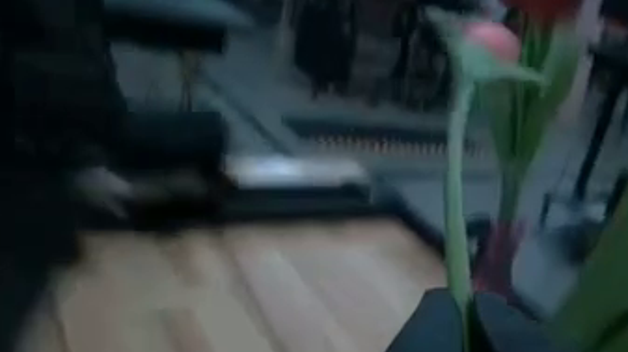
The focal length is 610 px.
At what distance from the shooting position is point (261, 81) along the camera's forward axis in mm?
4505

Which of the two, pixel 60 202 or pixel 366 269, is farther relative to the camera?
pixel 366 269

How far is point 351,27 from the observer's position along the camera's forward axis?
479.4cm

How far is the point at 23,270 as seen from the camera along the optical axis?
0.21 meters

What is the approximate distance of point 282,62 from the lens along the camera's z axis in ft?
16.46

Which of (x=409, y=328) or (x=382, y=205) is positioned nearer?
(x=409, y=328)

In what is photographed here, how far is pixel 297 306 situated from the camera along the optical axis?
1.741 feet

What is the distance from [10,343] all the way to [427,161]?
11.512 feet

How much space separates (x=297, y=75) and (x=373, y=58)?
24.05 inches

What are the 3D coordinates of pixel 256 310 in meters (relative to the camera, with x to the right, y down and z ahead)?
(-0.046, 0.113, 0.515)

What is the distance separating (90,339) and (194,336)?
7.1 centimetres

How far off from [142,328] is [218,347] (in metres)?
0.06

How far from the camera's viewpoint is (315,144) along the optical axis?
353.1 centimetres

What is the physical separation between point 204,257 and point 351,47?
173.48 inches

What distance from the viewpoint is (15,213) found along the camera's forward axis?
0.21 m

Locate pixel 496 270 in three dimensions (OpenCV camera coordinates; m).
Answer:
(0.135, 0.070, 0.432)

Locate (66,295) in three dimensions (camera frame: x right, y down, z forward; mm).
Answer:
(-186, 92, 492)

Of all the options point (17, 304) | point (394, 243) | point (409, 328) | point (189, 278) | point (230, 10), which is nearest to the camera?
point (409, 328)

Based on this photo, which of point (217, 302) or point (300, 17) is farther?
point (300, 17)

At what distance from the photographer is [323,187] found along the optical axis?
0.76m

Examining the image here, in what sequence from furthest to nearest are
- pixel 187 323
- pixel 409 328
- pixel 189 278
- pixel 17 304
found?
pixel 189 278, pixel 187 323, pixel 17 304, pixel 409 328

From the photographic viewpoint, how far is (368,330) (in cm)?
51.5

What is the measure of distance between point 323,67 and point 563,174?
2126mm
